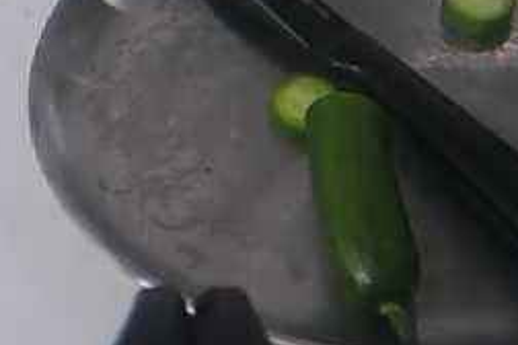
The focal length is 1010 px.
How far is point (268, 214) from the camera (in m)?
0.300
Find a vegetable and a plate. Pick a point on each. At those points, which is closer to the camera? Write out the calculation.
Vegetable: at (364, 196), depth ≈ 28.0 cm
Plate: at (142, 140), depth ≈ 32.8 cm
Comparison: 28.0 < 32.8
Answer: vegetable
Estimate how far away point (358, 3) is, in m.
0.368
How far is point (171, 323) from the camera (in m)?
0.105
